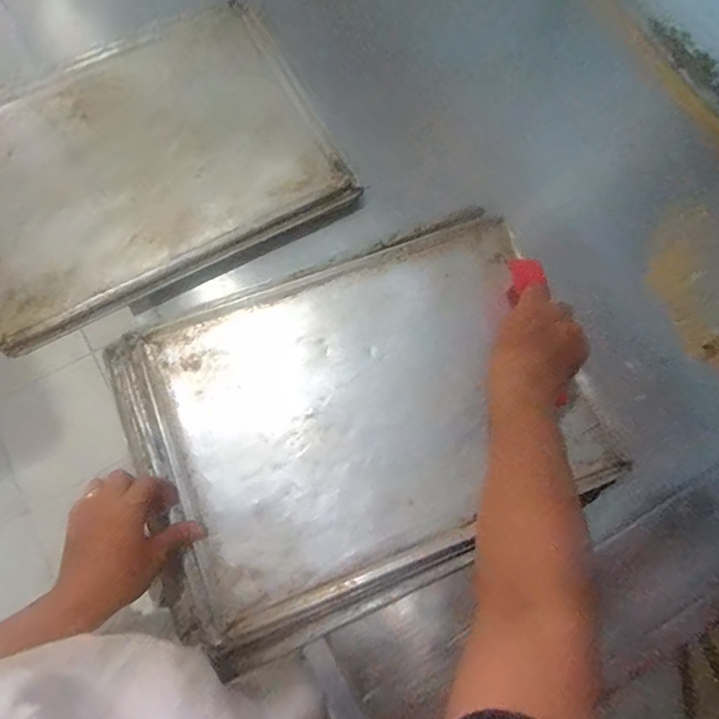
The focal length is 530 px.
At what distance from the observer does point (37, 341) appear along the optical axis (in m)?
0.59

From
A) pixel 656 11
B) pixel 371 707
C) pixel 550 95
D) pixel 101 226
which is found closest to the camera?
pixel 371 707

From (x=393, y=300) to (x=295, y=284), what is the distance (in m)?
0.12

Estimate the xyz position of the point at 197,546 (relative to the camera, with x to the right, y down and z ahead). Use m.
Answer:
(-0.164, 0.189, 0.532)

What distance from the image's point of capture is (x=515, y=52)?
2.975 ft

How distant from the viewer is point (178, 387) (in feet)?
1.90

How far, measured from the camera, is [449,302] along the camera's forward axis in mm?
611

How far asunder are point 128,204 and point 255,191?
0.503 ft

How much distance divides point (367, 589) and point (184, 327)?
0.34 meters

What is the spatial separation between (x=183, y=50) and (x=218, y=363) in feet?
1.38

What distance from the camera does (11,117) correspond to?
65.7 centimetres

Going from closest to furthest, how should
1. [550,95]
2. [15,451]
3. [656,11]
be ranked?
[656,11] < [550,95] < [15,451]

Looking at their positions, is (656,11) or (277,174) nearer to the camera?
(277,174)

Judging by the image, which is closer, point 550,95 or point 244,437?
point 244,437

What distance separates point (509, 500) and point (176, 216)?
19.47 inches

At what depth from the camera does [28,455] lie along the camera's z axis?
1482mm

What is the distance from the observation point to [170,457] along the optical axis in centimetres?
55.1

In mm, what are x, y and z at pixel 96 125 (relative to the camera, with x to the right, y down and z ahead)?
(-332, -296, 667)

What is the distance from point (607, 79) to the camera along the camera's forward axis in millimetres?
839

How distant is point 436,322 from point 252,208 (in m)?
0.26

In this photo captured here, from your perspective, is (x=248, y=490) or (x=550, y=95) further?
(x=550, y=95)

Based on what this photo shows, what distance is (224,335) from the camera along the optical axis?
0.60 metres

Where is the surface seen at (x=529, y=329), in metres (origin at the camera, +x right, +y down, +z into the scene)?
(0.161, -0.028, 0.501)
